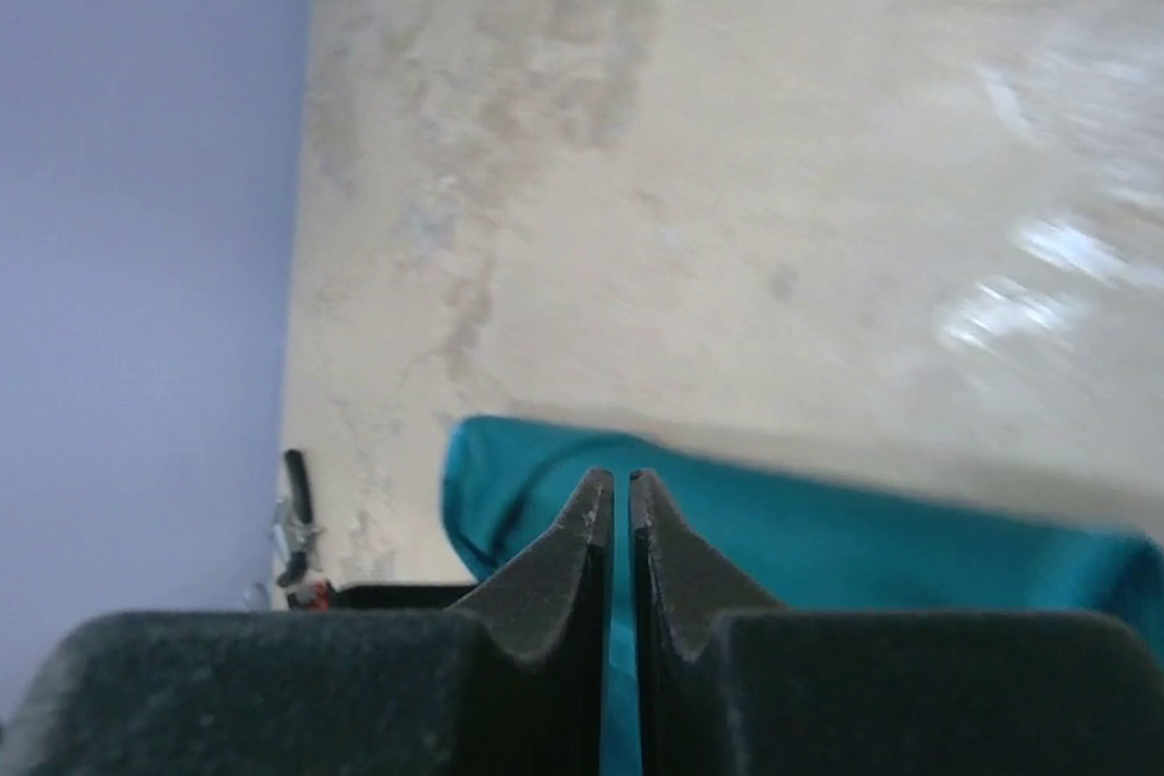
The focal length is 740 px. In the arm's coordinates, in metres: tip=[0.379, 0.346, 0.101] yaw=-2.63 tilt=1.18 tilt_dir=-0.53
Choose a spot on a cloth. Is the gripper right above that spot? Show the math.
Cloth: at (841, 547)
Going straight down, the gripper lands at: (865, 465)
Gap right in the image ≈ 0.008 m, after correcting for the viewing angle (in raw pixels, the point is left of the landing spot)
Gap up in the image ≈ -0.019 m
Image right, in the arm's axes = (cos(yaw), sin(yaw)) = (cos(-2.63), sin(-2.63)) = (-0.872, -0.490)
Image up, in the arm's axes = (-sin(yaw), cos(yaw)) = (0.490, -0.872)
Move = gap right × image right + gap up × image up = 0.008 × (-0.872, -0.490) + (-0.019) × (0.490, -0.872) = (-0.016, 0.013) m
Goal = tip + move = (0.379, 0.346) + (-0.016, 0.013) = (0.363, 0.359) m
Distance to move = √((-0.016)² + 0.013²) = 0.021 m
Lined up (within 0.02 m)? 0.021 ≥ 0.02, so no
